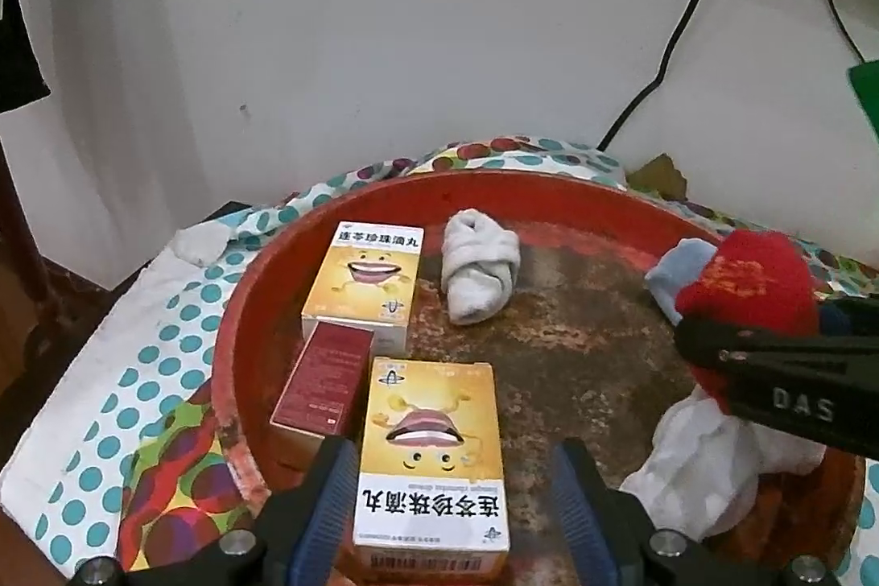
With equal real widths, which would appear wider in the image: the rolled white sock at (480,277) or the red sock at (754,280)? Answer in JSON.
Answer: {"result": "the red sock"}
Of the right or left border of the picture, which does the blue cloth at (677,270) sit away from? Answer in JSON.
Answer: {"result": "left"}
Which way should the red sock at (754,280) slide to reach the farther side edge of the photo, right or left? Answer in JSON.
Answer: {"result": "left"}
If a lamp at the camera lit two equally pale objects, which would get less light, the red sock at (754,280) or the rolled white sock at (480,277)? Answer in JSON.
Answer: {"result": "the rolled white sock"}
